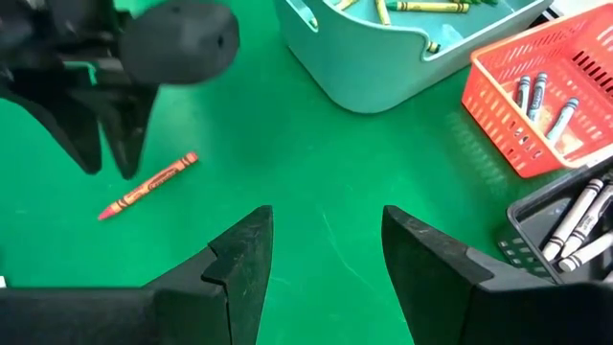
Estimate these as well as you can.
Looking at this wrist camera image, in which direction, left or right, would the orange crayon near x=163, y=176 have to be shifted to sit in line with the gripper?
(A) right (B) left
(A) right
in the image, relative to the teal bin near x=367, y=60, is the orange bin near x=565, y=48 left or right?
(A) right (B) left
(A) right
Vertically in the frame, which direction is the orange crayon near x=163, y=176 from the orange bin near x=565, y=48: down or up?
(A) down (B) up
(A) down
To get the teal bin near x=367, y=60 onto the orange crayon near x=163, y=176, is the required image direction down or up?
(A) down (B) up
(A) down
